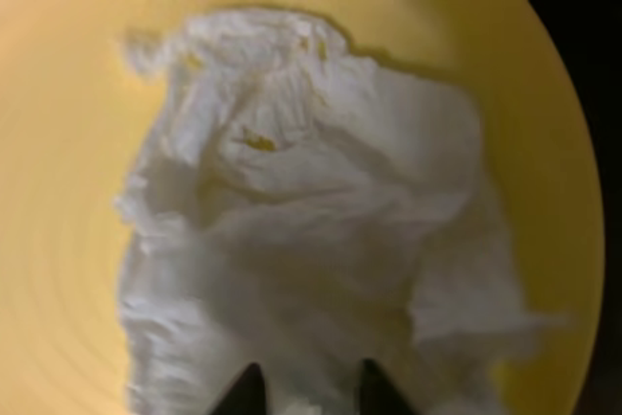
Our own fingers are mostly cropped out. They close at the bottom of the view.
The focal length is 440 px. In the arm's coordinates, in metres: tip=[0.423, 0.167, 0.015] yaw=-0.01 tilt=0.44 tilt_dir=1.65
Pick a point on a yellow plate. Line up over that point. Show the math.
Yellow plate: pixel (22, 113)
Going straight down, the gripper lands at: (303, 397)
Offset right in the image ≈ -0.072 m
Offset up in the image ≈ 0.067 m
Image right, in the arm's axes = (cos(yaw), sin(yaw)) = (cos(-0.01), sin(-0.01)) = (1.000, -0.010)
Image up, in the arm's axes = (-sin(yaw), cos(yaw)) = (0.010, 1.000)
Move = offset right × image right + offset up × image up = -0.072 × (1.000, -0.010) + 0.067 × (0.010, 1.000) = (-0.071, 0.068) m
New position = tip + move = (0.423, 0.167) + (-0.071, 0.068) = (0.352, 0.235) m
Length of the move = √((-0.071)² + 0.068²) = 0.098 m
Already lined up (within 0.02 m)? 0.098 ≥ 0.02, so no
